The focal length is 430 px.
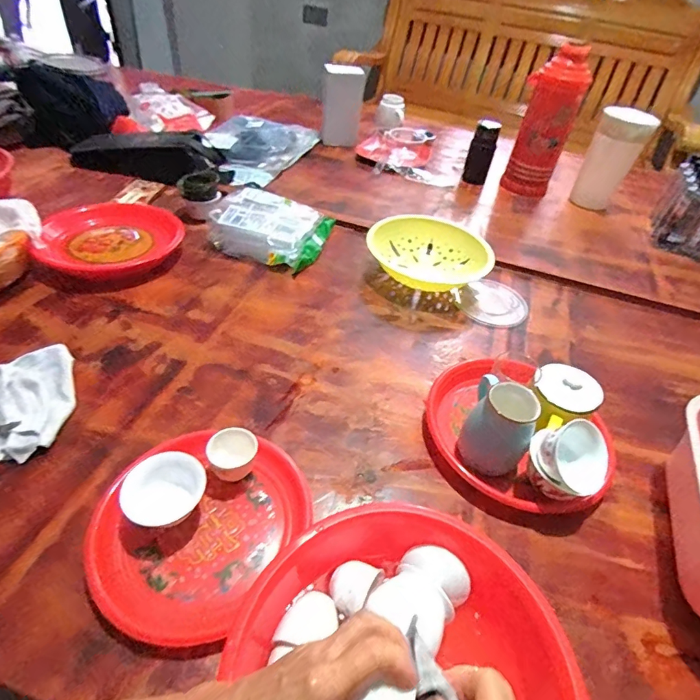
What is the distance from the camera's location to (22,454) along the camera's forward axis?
0.526m

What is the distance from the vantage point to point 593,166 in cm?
116.0

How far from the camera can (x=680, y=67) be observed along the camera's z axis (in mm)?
2084

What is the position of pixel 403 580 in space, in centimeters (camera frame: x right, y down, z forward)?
(5.1, 22.0, 41.5)

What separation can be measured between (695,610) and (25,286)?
1.053 metres

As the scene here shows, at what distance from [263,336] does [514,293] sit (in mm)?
517

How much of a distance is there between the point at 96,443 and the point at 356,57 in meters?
2.350

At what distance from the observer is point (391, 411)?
2.095 ft

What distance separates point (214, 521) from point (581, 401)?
485 millimetres

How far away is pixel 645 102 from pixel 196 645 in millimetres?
2886

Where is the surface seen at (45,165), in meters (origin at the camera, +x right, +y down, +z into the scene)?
(-0.761, -0.460, 1.085)

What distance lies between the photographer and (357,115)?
1.323 m

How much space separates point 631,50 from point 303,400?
2.606 m

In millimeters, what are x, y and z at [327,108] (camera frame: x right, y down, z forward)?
(-66, -710, 1279)

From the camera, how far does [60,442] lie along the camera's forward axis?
55.3 cm

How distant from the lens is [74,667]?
0.394 meters

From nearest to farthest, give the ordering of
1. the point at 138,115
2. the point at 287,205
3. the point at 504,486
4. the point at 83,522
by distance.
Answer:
the point at 83,522
the point at 504,486
the point at 287,205
the point at 138,115

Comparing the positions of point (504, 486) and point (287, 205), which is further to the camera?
point (287, 205)

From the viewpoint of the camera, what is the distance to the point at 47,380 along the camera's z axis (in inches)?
23.66

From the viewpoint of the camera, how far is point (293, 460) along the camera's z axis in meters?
0.563

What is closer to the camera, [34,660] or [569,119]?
[34,660]

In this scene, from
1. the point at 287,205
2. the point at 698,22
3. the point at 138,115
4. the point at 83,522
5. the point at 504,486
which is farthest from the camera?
the point at 698,22

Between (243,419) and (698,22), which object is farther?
(698,22)
